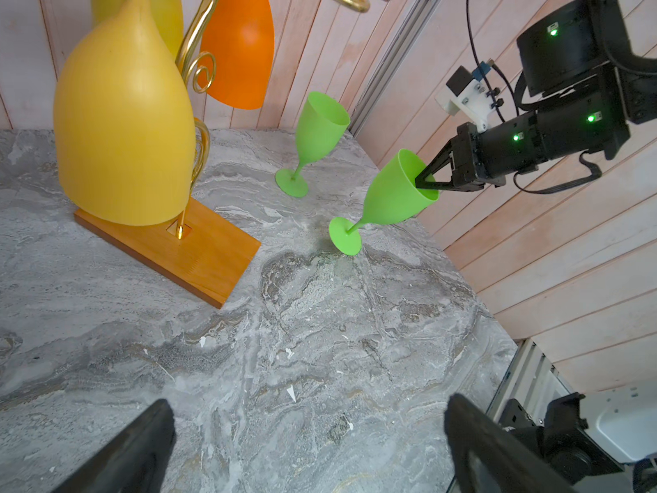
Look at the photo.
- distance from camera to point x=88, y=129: 6 inches
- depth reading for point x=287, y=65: 23 inches
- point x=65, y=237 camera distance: 12 inches
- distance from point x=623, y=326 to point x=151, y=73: 34 inches
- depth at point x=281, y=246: 19 inches
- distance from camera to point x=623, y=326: 24 inches
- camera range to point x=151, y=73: 6 inches
